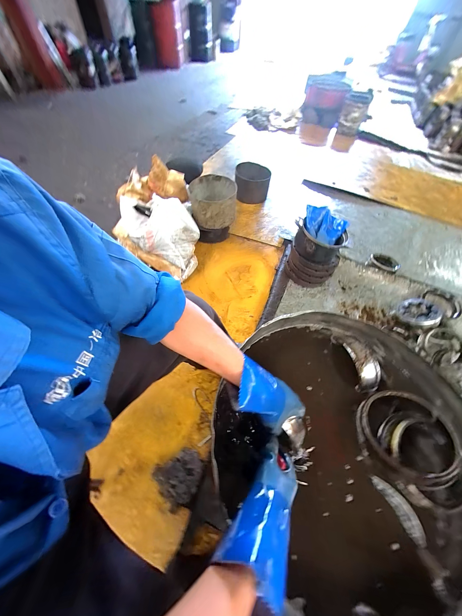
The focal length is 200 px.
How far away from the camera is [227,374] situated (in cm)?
37.3

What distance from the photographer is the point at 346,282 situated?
111.9 centimetres

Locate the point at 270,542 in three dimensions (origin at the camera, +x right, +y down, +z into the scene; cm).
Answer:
(5.2, 31.0, 26.6)

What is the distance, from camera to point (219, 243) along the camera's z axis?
125.3 cm

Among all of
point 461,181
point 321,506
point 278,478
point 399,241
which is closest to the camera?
point 278,478

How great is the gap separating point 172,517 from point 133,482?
161 millimetres

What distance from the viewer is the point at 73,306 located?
230 millimetres

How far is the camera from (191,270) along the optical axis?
1138 mm

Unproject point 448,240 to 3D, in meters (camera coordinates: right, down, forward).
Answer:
(1.441, -0.446, 1.333)

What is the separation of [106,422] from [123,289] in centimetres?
28.9

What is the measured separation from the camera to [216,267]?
117.1 centimetres

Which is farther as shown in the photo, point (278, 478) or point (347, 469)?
point (347, 469)

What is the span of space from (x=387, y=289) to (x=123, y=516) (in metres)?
1.465

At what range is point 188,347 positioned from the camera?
0.362 metres

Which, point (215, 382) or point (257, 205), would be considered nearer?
point (215, 382)

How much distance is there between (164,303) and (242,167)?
4.467ft

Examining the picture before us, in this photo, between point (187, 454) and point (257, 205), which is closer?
point (187, 454)

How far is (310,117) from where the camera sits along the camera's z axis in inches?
77.97

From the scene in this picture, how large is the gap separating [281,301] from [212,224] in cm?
58.0

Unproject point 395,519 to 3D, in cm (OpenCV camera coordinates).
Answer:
(32.1, 41.1, 39.1)

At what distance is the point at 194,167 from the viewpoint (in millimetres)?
1279

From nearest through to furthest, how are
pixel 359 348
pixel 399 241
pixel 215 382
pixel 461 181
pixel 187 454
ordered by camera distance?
pixel 359 348 < pixel 187 454 < pixel 215 382 < pixel 399 241 < pixel 461 181

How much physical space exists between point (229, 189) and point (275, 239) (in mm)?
408
